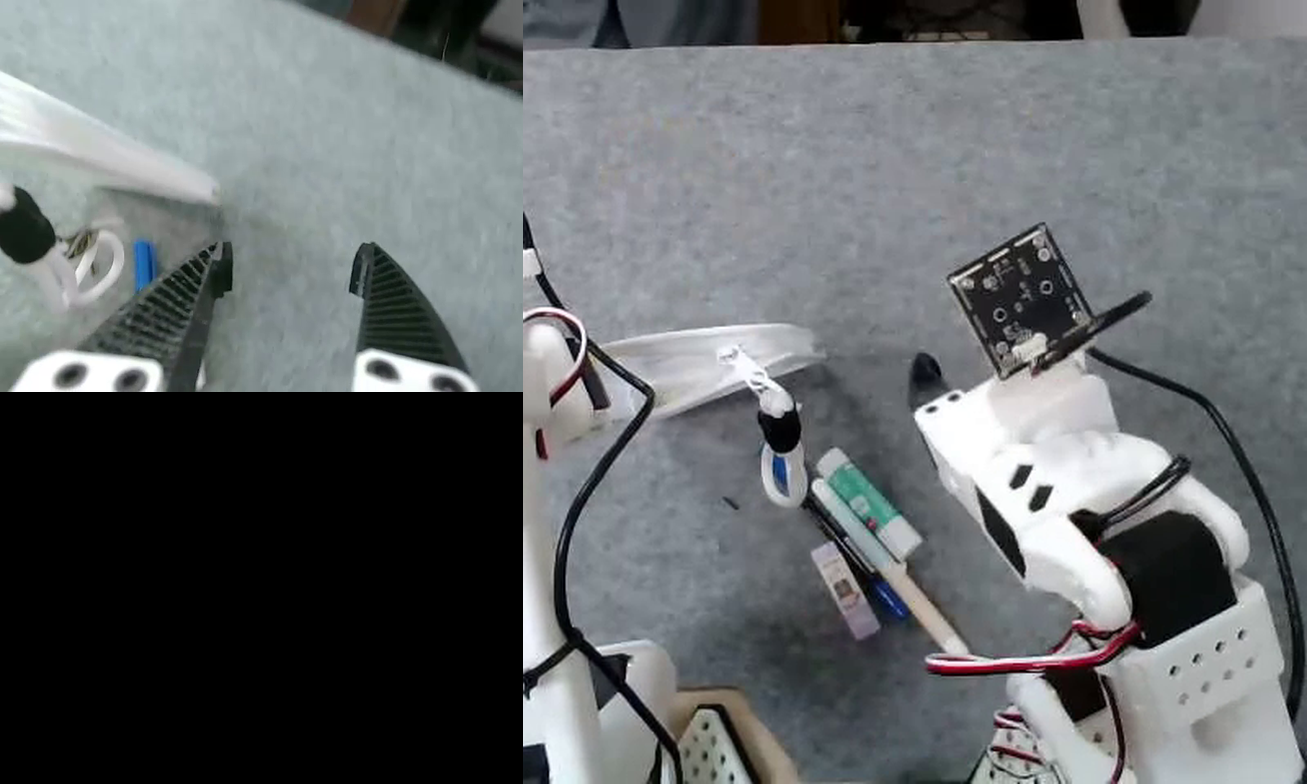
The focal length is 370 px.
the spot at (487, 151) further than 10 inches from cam Yes.
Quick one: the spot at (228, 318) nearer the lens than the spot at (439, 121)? Yes.
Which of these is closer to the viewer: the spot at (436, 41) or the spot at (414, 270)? The spot at (414, 270).
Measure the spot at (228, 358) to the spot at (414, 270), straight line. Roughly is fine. 6 inches.
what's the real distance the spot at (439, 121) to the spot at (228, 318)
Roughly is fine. 11 inches.
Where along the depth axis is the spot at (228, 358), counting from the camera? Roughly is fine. 10 inches.
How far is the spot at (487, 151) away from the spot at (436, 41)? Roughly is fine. 44 inches.
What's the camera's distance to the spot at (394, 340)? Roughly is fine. 3 inches.
